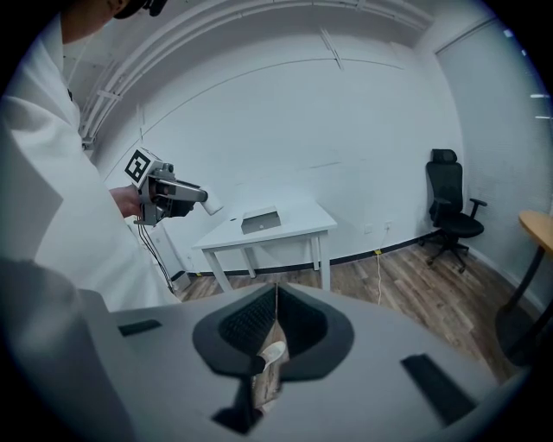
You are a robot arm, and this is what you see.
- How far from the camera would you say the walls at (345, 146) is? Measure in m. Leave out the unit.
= 0.991
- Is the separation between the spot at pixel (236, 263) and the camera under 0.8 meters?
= no
